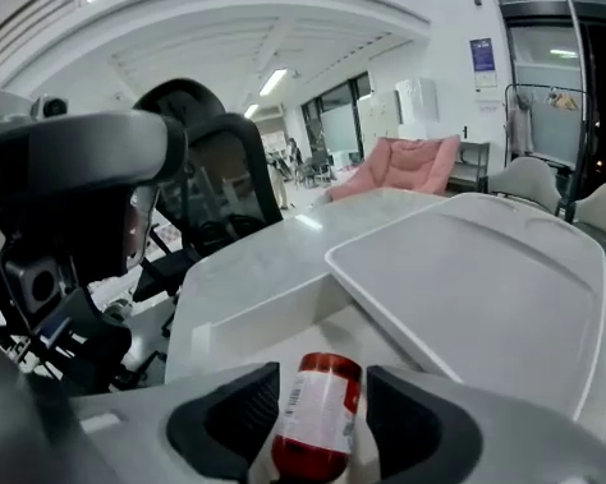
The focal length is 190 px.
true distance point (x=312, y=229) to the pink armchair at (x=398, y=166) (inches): 45
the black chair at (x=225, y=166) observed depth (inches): 19
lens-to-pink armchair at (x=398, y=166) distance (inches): 49
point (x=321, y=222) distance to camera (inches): 18
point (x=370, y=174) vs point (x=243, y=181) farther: point (x=370, y=174)
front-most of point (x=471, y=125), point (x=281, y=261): point (x=281, y=261)
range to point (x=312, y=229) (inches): 17
